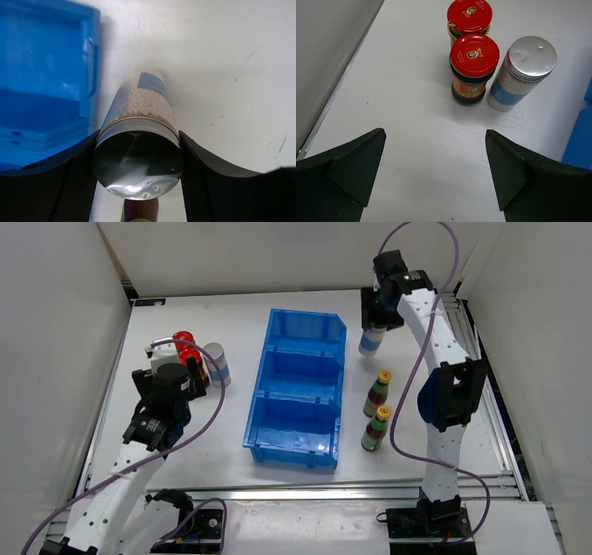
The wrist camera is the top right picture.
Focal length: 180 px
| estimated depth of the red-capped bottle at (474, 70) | 24 centimetres |
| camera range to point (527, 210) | 8 centimetres |
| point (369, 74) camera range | 40 centimetres |
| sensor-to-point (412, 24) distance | 43 centimetres |
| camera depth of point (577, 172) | 6 centimetres |
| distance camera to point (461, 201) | 32 centimetres |
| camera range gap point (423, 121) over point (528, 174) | 29 centimetres |
